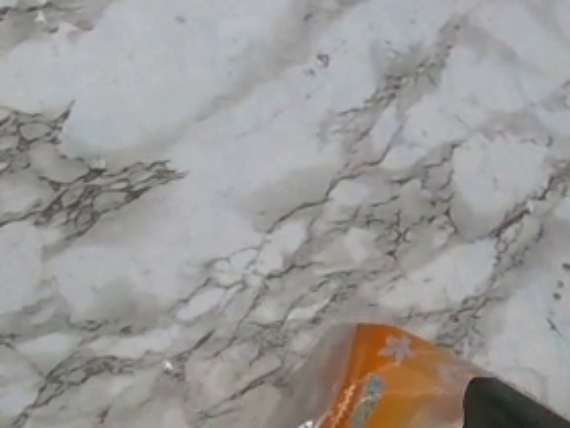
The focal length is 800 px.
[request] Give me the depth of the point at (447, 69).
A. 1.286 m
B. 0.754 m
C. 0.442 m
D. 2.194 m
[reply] C
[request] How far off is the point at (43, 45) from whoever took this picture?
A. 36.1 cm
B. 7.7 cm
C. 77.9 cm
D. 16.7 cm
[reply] A
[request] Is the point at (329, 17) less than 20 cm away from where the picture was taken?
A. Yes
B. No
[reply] B
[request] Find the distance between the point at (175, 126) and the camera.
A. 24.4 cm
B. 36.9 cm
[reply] B
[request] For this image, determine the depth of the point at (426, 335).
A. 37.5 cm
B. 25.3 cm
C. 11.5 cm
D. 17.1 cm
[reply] A
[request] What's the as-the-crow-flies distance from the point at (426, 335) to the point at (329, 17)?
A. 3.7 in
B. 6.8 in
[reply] B
